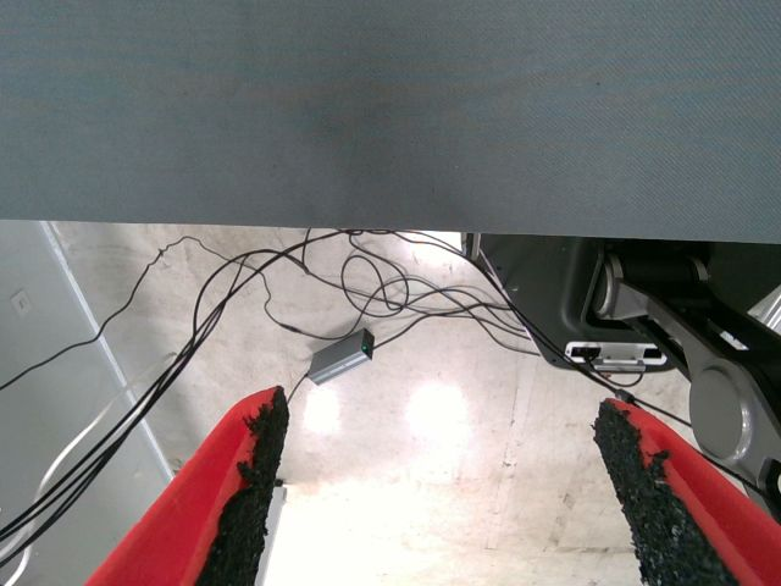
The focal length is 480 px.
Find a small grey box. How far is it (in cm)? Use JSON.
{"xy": [341, 358], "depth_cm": 137.3}
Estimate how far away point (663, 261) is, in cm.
83.8
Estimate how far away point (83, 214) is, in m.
0.212
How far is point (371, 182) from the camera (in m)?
0.196
